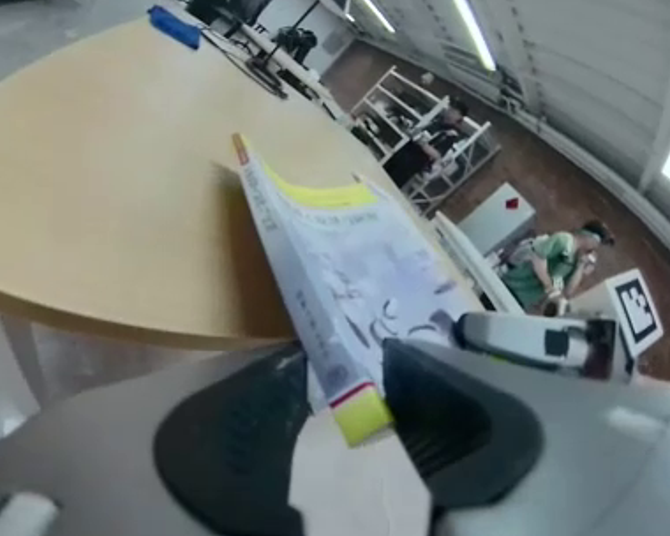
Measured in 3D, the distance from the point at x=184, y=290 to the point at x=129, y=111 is 186 mm.
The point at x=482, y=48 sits 2191 mm from the camera.
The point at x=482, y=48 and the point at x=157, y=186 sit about 3663 mm from each other.
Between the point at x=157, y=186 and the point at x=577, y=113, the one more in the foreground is the point at x=157, y=186.
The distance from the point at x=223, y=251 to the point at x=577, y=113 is 4021 mm.
